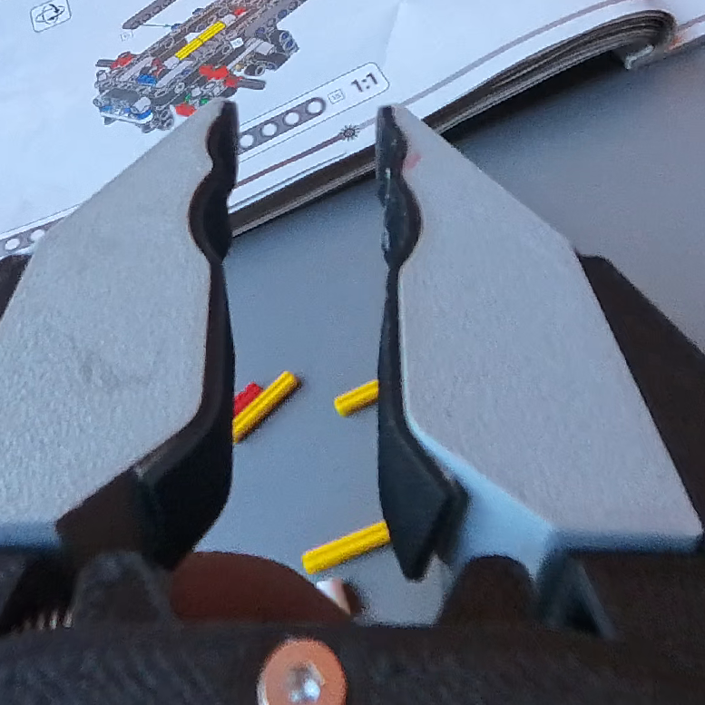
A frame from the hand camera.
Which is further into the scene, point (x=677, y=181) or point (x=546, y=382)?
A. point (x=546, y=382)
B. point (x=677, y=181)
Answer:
B.
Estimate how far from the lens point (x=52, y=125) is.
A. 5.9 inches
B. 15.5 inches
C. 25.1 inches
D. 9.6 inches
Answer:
D.
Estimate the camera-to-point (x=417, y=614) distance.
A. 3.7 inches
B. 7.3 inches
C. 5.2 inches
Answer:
B.
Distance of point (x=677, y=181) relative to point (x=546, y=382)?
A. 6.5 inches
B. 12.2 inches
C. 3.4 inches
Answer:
A.
